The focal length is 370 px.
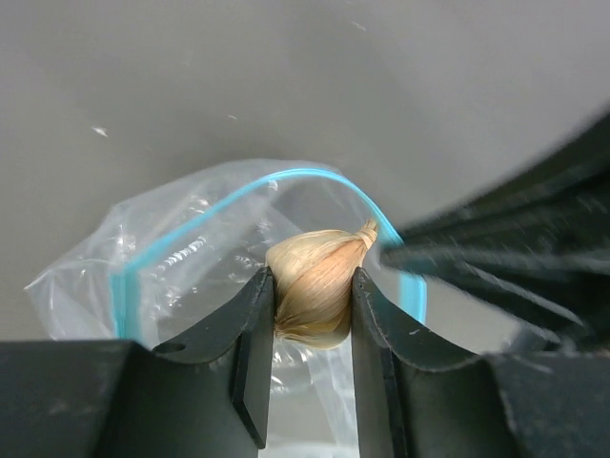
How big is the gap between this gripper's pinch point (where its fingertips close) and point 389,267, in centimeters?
3.9

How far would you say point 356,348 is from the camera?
12.5cm

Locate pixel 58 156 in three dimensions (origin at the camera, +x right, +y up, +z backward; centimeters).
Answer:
(-14.5, 4.2, -21.2)

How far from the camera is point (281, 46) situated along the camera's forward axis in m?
0.24

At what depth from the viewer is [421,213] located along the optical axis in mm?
265

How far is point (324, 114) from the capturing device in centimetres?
25.0

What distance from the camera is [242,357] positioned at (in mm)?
82

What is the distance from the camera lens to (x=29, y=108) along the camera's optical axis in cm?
20.9

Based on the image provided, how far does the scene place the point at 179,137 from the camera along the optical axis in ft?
0.75

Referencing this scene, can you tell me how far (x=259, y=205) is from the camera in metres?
0.24

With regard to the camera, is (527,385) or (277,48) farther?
(277,48)

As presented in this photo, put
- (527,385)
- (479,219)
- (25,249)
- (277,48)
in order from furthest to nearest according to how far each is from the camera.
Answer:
(277,48)
(25,249)
(479,219)
(527,385)

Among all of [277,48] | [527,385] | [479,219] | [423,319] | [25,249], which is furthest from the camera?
[423,319]

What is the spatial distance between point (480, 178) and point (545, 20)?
0.470ft

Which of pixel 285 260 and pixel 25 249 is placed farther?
pixel 25 249

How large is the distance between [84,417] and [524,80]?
34.4cm

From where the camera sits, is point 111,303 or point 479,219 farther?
point 111,303

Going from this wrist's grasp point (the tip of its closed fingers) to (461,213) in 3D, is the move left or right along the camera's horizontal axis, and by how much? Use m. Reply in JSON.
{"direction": "right", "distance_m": 0.057}

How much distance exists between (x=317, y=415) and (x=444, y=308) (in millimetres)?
116

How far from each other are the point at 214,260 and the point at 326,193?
84 millimetres

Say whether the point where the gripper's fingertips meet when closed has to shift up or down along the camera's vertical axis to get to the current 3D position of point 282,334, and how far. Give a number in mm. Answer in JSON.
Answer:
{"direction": "down", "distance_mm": 19}

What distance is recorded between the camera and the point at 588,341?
0.428ft

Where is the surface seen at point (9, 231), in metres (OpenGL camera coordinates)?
(-0.168, -0.001, -0.206)

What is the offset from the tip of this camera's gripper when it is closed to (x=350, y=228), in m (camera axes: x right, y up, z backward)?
(0.026, 0.020, -0.103)

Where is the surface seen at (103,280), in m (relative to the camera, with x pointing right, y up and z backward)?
(-0.121, -0.029, -0.216)

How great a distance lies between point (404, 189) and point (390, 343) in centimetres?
19.9

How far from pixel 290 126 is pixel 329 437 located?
208mm
